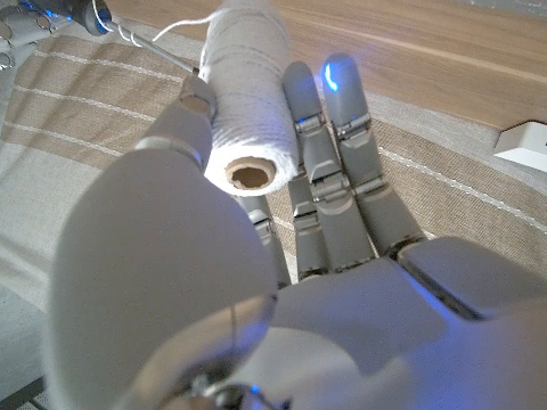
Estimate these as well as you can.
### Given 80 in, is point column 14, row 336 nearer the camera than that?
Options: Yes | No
Yes

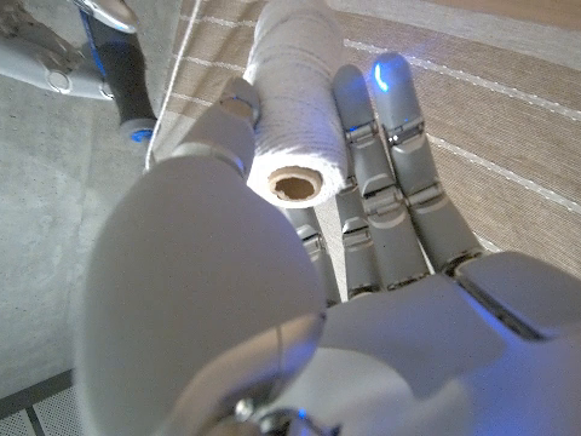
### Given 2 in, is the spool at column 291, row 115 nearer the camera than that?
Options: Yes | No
No

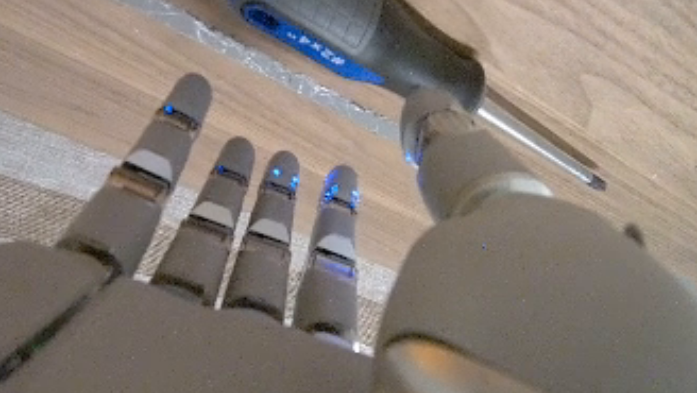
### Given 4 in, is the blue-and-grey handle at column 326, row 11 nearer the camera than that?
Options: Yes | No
No

